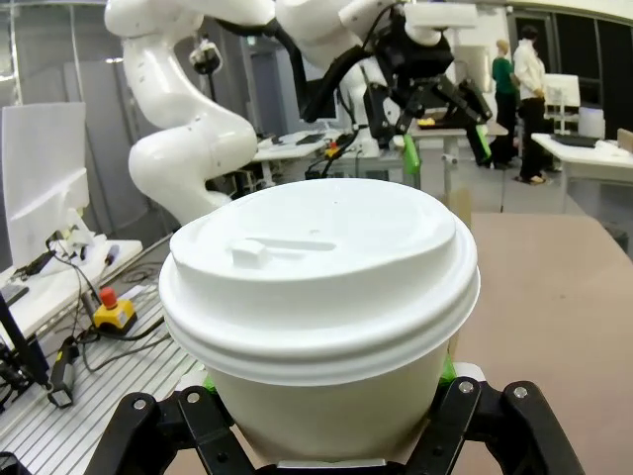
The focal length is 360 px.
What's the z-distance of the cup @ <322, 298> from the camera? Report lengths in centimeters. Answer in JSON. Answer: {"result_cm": 6.7}
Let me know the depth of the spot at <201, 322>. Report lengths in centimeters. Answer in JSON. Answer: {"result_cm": 7.4}
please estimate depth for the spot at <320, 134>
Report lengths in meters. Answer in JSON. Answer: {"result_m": 2.739}
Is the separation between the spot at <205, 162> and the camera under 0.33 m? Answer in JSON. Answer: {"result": false}
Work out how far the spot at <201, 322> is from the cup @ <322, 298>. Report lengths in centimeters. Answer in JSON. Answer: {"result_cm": 2.8}
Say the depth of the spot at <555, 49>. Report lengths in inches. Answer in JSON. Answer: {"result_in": 172.6}
